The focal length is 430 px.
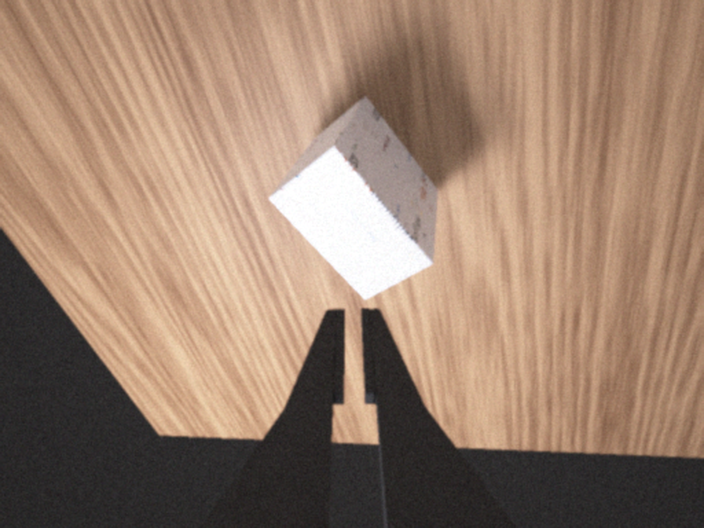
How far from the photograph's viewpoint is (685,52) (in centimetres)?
21.0

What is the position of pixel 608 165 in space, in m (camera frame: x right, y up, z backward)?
(0.147, 0.056, -0.247)

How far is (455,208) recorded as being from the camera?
0.28 metres

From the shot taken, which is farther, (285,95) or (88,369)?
(88,369)

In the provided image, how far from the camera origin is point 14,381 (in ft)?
7.10

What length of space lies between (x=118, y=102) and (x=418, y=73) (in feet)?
0.64

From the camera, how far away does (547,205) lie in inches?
10.51

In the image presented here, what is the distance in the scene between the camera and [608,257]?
11.01 inches

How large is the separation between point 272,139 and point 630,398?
33.9 centimetres

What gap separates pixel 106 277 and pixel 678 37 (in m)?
0.43

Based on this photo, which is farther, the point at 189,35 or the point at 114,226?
the point at 114,226

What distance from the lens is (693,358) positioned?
31.2cm

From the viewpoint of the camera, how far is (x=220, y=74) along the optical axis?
258 millimetres

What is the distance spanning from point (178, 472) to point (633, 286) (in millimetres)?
2670

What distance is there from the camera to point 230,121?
274 mm

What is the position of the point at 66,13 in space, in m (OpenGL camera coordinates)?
(-0.168, 0.148, -0.254)

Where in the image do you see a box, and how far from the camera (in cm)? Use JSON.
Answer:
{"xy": [362, 201], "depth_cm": 19.7}

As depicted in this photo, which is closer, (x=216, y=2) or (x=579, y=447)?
(x=216, y=2)
